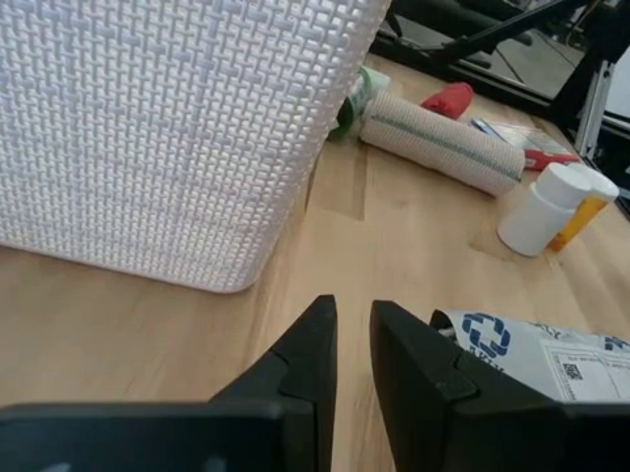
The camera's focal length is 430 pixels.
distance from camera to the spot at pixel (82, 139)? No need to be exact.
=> 6 inches
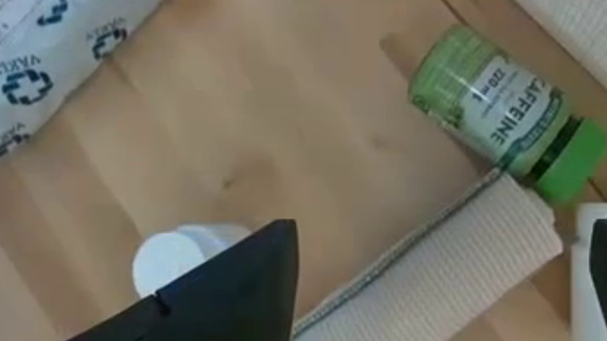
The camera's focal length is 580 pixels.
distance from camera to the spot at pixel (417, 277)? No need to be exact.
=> 11 inches
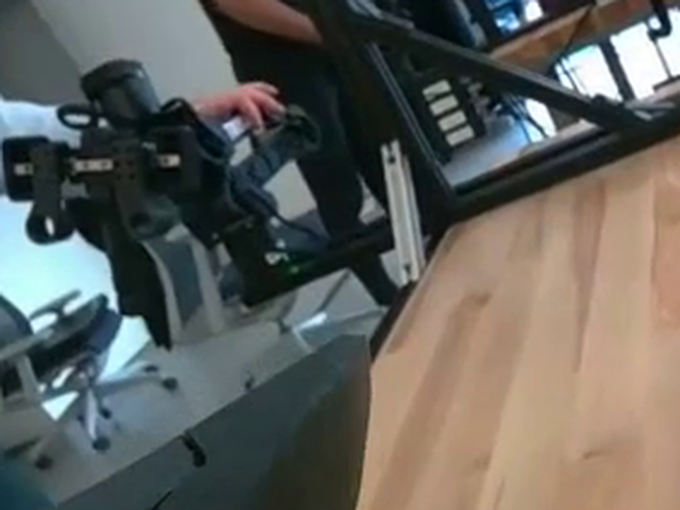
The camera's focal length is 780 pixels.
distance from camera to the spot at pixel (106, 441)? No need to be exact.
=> 144 inches
